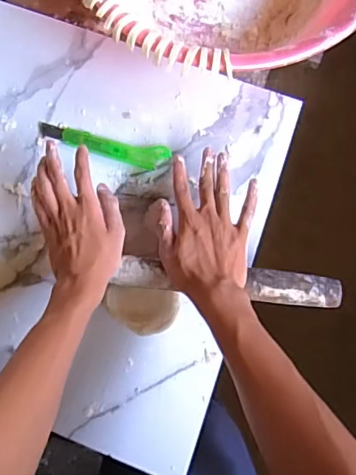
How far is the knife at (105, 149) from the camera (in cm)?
64.0
